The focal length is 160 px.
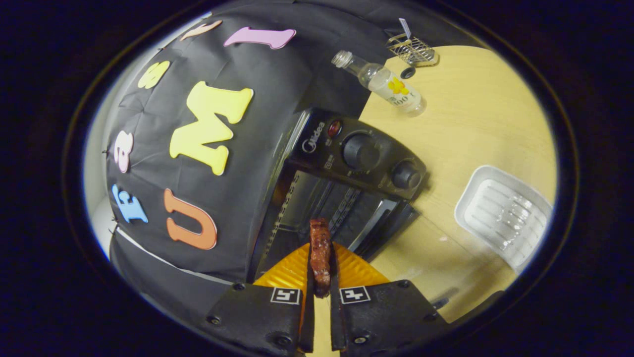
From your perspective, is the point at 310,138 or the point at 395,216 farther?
the point at 395,216

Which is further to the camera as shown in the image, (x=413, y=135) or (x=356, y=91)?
(x=356, y=91)

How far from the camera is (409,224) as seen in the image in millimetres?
230

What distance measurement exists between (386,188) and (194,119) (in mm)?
674

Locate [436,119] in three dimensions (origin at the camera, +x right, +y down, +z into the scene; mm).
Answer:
(212, -127, 202)

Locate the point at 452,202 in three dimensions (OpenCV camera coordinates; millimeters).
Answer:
(188, 31, 159)

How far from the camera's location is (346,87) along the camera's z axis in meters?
0.481

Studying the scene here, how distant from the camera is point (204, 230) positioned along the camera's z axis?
22.69 inches

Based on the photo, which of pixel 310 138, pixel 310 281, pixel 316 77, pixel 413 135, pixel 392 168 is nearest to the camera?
pixel 310 281

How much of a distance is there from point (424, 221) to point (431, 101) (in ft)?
0.837

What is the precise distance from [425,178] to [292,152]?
0.720 feet

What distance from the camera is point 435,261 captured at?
0.514 ft

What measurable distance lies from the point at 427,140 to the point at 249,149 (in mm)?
526

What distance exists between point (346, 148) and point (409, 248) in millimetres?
224

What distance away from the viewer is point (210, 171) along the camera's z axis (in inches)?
19.97

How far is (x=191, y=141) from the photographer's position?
0.452 metres

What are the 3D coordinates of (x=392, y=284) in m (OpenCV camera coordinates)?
(0.041, 0.063, 0.062)

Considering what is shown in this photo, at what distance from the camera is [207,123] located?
44.7 centimetres

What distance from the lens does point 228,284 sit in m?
0.708

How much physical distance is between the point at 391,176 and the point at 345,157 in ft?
0.216

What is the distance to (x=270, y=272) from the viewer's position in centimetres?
8.7

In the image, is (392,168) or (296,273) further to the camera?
(392,168)

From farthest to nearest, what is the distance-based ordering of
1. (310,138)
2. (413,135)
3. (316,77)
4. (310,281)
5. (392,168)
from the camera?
(316,77) → (413,135) → (392,168) → (310,138) → (310,281)
